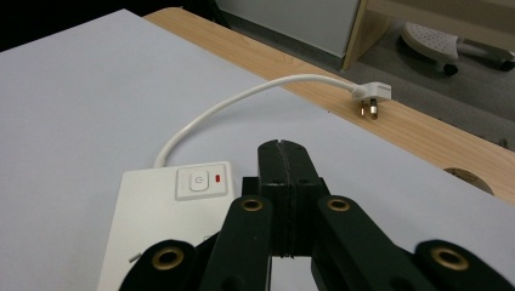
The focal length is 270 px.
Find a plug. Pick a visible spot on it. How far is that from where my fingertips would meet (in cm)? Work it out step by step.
Where the fingertips would meet: at (277, 160), depth: about 11.2 cm
Plug: at (371, 93), depth: about 29.1 cm
Ahead = object depth - fingertip depth = 29.1 - 11.2 = 17.9 cm
Right of the fingertips: about 11.7 cm
Down from the fingertips: about -6.3 cm
Distance = sqrt(ahead^2 + right^2 + down^2) = sqrt(17.9^2 + 11.7^2 + (-6.3)^2) = 22.3 cm
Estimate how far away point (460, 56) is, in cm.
152.7
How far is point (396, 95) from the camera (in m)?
1.285
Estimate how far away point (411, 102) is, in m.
1.250
